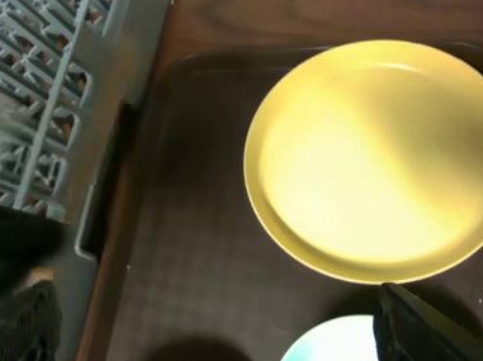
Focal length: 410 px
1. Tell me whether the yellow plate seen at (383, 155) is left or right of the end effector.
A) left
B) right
B) right
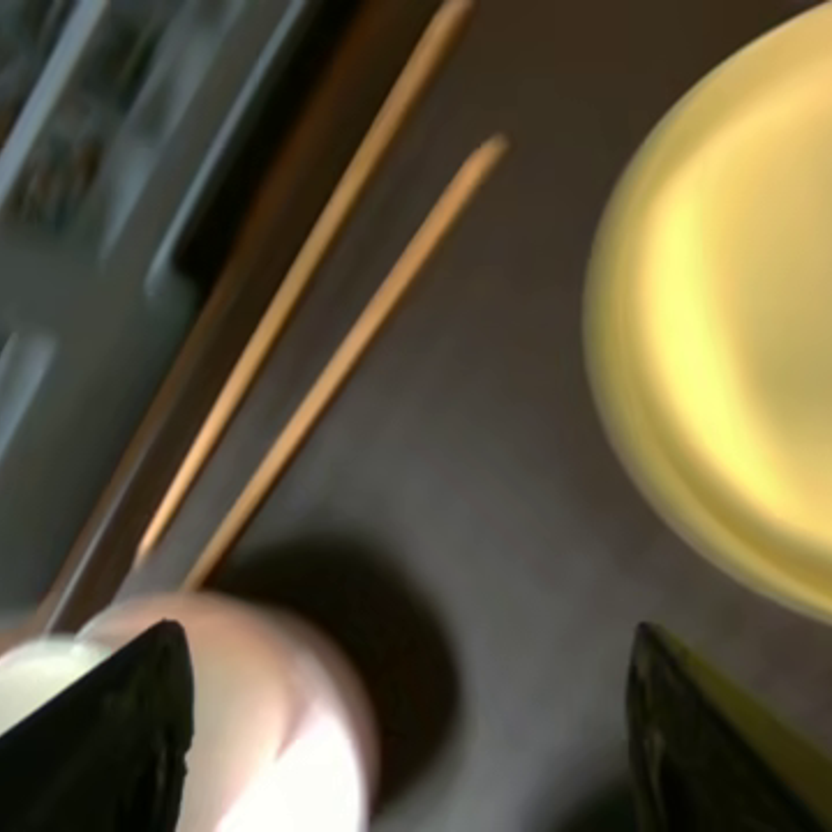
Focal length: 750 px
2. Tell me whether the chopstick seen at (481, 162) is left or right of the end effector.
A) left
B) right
B) right
